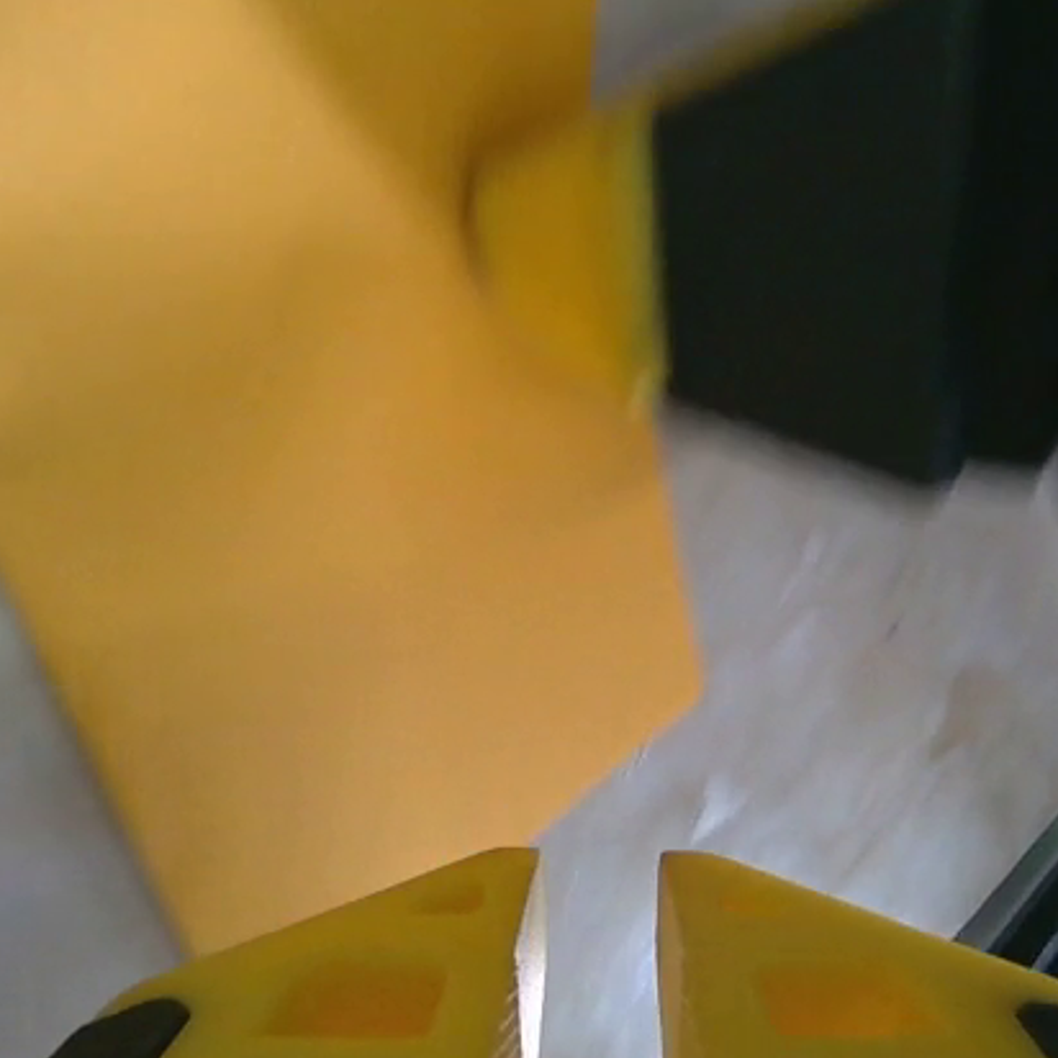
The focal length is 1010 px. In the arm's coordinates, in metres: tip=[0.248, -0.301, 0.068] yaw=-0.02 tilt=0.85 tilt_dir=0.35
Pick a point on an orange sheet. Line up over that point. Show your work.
Orange sheet: at (335, 561)
Where the gripper would land: (290, 736)
Gap right in the picture ≈ 0.008 m
Gap up in the picture ≈ 0.023 m
Picture right, in the arm's axes = (cos(yaw), sin(yaw)) = (cos(-0.02), sin(-0.02)) = (1.000, -0.020)
Picture up, in the arm's axes = (-sin(yaw), cos(yaw)) = (0.020, 1.000)
Move = gap right × picture right + gap up × picture up = 0.008 × (1.000, -0.020) + 0.023 × (0.020, 1.000) = (0.008, 0.023) m
Target = tip + move = (0.248, -0.301) + (0.008, 0.023) = (0.256, -0.278) m
Length of the move = √(0.008² + 0.023²) = 0.024 m
Lined up before the move (within 0.02 m)? 0.024 ≥ 0.02, so no
